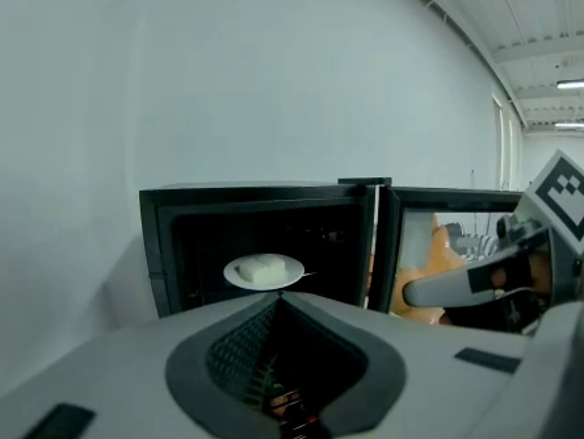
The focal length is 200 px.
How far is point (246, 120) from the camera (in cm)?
70.0
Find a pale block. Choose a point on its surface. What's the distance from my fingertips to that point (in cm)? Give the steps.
Where the fingertips would meet: at (295, 288), depth ≈ 11.0 cm
Pale block: at (268, 270), depth ≈ 34.5 cm
Ahead = object depth - fingertip depth = 34.5 - 11.0 = 23.5 cm
Right of the fingertips ≈ -3.2 cm
Down from the fingertips ≈ 7.8 cm
Total distance = √(ahead² + right² + down²) = √(23.5² + (-3.2)² + 7.8²) = 25.0 cm
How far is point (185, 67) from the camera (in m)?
0.597
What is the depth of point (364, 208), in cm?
33.8
